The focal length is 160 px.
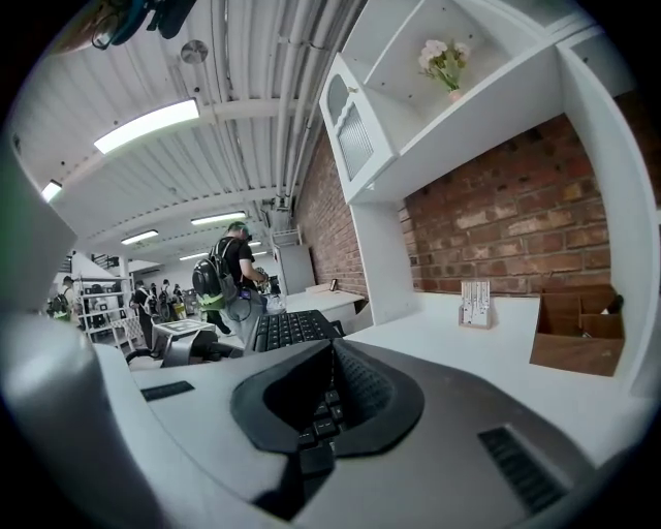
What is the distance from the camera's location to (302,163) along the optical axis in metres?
2.038

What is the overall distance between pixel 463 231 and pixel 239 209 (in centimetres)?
400.0

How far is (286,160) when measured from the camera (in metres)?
2.022

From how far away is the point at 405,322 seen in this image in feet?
1.858

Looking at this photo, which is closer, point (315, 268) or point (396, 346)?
point (396, 346)

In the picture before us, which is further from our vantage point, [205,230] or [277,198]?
[205,230]

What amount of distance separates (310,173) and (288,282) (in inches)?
68.90

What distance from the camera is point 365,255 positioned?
0.613 meters

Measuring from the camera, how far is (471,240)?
1.499 feet

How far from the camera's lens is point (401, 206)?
29.58 inches

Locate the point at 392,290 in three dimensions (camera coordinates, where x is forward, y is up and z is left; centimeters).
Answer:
(64.2, -12.1, -26.0)

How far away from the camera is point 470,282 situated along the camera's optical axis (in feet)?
1.324

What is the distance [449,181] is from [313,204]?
6.403ft

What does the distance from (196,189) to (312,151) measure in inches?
93.60

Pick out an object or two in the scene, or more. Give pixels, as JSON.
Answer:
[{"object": "keyboard", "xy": [289, 328]}]

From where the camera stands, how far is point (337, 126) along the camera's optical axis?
54.1 cm

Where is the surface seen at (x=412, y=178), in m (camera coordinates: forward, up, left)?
(0.459, 0.288, -0.272)

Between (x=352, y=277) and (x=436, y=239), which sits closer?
(x=436, y=239)
